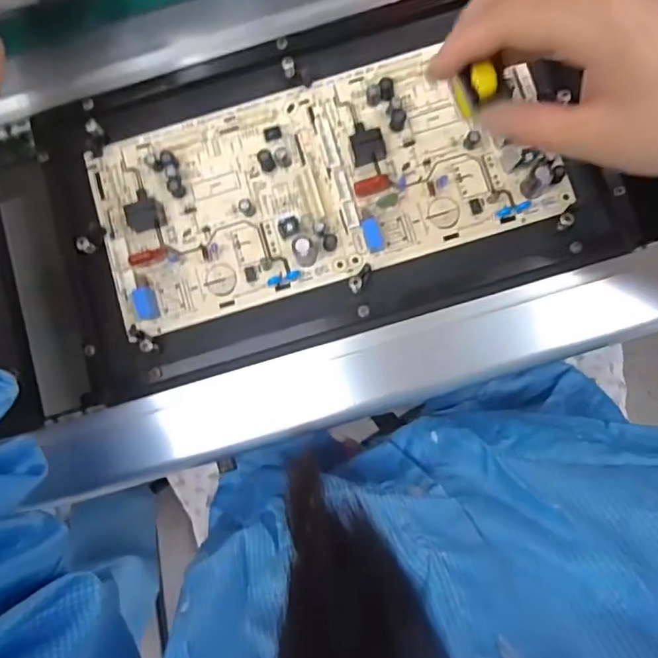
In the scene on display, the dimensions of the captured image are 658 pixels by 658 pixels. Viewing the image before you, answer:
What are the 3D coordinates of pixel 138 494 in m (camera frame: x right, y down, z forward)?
(-0.282, 0.245, 0.784)

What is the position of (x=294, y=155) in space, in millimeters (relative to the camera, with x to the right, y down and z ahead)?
(-22, -111, 340)

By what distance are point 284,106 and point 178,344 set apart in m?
0.168

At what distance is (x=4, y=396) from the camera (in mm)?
238

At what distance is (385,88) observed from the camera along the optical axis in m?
0.332

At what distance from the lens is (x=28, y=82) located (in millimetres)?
360

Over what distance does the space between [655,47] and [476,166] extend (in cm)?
14.5

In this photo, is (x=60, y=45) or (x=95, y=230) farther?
(x=60, y=45)

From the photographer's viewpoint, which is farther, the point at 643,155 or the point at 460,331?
the point at 460,331

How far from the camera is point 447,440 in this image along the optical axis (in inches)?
13.33

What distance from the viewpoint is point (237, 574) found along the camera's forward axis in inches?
10.63

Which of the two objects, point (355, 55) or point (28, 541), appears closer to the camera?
point (28, 541)

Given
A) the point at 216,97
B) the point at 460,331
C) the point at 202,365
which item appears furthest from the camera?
the point at 460,331

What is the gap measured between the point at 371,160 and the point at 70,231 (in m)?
0.196

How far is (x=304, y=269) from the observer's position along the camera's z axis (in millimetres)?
330

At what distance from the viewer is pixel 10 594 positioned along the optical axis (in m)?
0.219

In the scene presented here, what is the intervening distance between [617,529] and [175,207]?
0.979 feet

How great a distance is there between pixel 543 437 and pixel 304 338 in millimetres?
157

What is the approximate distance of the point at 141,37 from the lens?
15.30 inches

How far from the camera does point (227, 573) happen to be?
269 millimetres

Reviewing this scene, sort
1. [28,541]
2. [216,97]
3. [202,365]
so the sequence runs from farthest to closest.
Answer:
[216,97] → [202,365] → [28,541]

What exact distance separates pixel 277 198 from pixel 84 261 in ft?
0.415

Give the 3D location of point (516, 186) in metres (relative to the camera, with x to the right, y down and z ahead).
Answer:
(0.116, -0.089, 0.329)
